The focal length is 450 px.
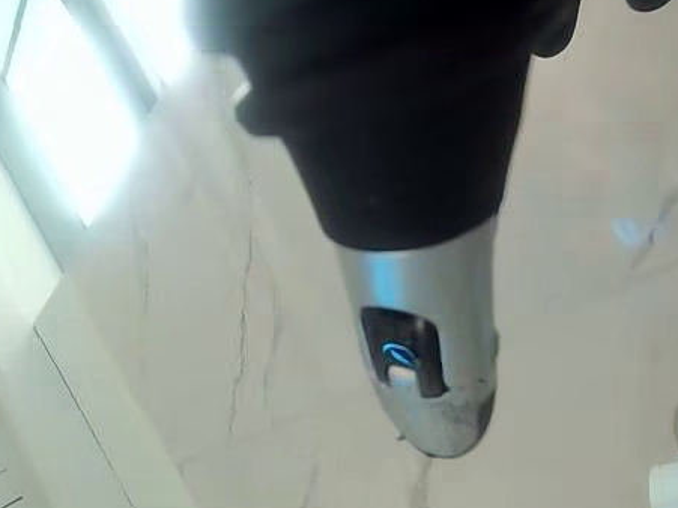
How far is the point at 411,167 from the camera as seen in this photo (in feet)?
0.185

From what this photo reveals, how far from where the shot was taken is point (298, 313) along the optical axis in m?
0.634

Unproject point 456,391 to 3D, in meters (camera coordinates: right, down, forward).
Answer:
(0.025, 0.029, 0.094)

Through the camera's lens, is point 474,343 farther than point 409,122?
Yes

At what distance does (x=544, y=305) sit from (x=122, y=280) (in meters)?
0.710

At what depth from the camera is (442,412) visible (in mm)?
98

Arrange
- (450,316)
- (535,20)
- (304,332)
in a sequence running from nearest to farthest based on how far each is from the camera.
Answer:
(535,20) → (450,316) → (304,332)

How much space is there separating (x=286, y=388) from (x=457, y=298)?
24.87 inches

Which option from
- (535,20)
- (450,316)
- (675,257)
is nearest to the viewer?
(535,20)

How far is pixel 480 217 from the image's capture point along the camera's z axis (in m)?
0.064

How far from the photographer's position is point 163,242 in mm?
762

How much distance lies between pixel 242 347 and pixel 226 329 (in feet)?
0.140

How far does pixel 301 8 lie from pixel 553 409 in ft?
1.823

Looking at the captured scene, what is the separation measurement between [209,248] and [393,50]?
27.25 inches

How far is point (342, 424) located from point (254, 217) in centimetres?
31.9

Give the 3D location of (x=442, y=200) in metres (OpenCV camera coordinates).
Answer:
(0.013, -0.007, 0.060)

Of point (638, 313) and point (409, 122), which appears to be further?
point (638, 313)

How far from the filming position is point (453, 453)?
10.8 centimetres

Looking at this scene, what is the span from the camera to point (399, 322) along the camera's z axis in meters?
0.078

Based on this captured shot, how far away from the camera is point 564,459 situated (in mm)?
503

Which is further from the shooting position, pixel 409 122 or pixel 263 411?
pixel 263 411

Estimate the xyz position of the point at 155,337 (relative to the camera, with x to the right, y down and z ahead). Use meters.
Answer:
(-0.337, 0.153, 0.807)

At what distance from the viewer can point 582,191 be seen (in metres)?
0.482
